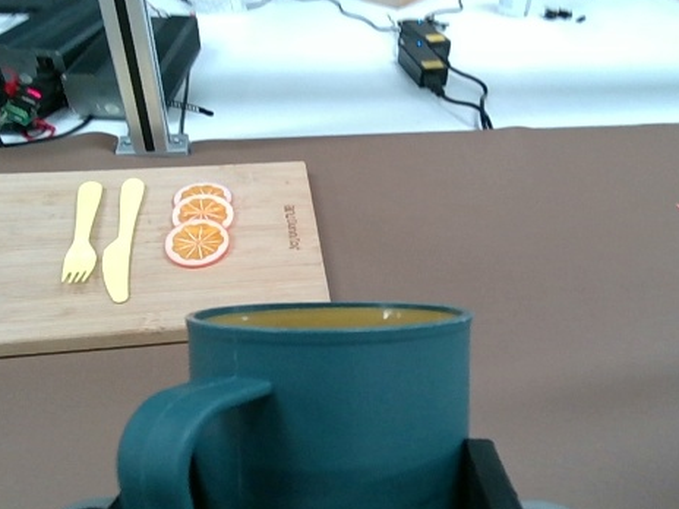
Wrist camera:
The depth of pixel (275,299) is 47.1 cm.
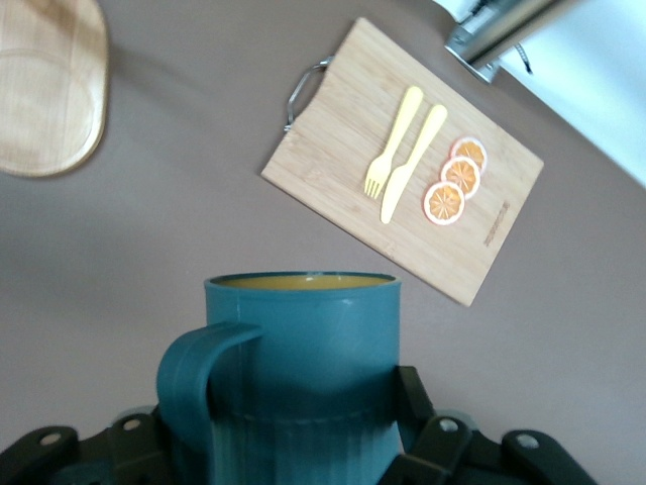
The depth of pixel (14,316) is 41.2 cm.
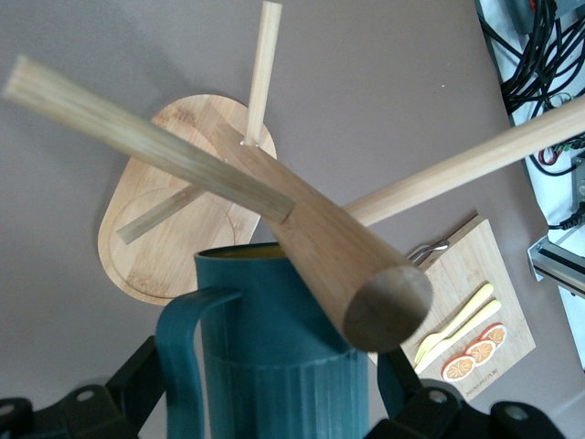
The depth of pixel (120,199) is 31.8 cm.
